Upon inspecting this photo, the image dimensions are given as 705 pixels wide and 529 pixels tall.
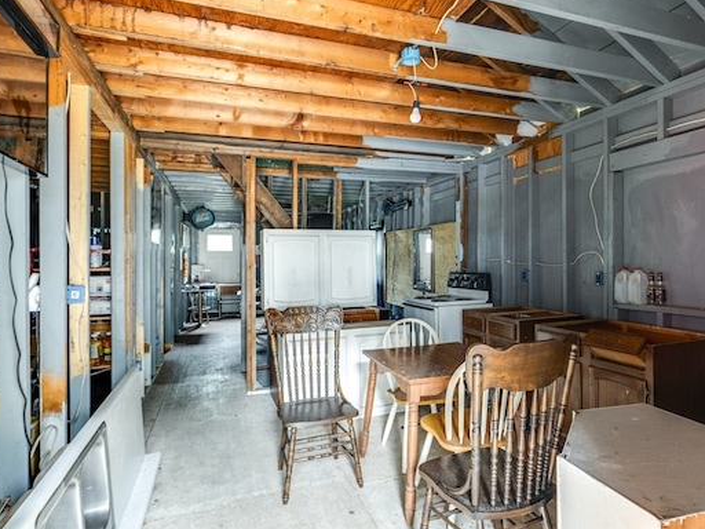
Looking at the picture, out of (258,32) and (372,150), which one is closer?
(258,32)

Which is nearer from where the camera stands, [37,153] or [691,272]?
[37,153]

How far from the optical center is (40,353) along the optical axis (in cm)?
223

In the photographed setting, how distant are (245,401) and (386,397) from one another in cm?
141

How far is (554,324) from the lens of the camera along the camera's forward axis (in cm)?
309

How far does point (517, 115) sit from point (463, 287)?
204 cm

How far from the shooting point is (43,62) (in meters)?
1.90

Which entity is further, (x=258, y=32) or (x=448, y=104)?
(x=448, y=104)

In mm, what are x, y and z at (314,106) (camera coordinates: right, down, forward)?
(-293, -1253, 3486)

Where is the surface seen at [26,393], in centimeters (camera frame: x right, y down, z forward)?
(-140, 55, 197)

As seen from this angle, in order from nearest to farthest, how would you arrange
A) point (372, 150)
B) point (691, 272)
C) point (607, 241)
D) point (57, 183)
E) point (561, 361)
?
point (561, 361)
point (57, 183)
point (691, 272)
point (607, 241)
point (372, 150)

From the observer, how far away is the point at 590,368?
2640 mm

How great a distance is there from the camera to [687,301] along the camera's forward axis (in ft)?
8.80

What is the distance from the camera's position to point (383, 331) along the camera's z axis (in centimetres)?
387

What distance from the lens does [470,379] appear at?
1.52 meters

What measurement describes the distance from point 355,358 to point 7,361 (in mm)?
2461

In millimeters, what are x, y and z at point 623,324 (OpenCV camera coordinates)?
(1904, 420, 2969)

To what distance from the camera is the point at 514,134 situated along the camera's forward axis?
4.03m

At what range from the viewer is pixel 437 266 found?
584 cm

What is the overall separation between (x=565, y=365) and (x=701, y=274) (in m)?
1.66

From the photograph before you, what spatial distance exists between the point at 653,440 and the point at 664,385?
1284 millimetres

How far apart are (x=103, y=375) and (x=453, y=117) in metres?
4.31

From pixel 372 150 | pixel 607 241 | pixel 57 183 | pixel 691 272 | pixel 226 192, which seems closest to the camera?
pixel 57 183
